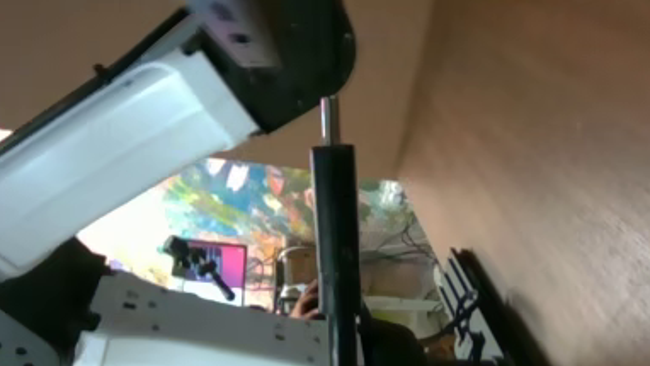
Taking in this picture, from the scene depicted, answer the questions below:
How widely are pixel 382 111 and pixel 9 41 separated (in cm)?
57.9

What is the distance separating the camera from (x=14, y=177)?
0.973 ft

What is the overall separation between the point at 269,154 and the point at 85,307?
628 millimetres

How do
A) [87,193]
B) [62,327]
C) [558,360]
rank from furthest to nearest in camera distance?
[558,360]
[62,327]
[87,193]

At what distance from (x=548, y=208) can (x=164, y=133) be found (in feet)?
1.121

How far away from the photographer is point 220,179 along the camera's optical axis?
295.2cm

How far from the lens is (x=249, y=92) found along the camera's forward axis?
0.272 m

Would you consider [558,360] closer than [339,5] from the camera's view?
No

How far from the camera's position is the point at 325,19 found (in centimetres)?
24.9

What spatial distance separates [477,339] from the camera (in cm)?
52.6

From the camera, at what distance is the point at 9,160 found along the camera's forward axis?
29.8cm

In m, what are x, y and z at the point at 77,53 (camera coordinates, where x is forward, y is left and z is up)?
(0.841, 0.363, 0.190)

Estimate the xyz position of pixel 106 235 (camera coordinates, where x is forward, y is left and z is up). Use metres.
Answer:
(3.047, 1.181, -0.289)

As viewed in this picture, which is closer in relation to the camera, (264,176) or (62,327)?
(62,327)

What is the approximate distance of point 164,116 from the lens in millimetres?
282

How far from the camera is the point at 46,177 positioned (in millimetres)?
298

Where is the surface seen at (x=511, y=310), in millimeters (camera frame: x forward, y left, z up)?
(522, -181, -124)

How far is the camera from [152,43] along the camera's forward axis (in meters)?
0.288

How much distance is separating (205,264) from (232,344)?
2.386m

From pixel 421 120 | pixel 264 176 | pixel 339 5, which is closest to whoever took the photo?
pixel 339 5

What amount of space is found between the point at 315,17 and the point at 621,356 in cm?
30.5

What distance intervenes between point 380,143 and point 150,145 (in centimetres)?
72.5

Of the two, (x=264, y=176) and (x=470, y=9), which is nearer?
(x=470, y=9)
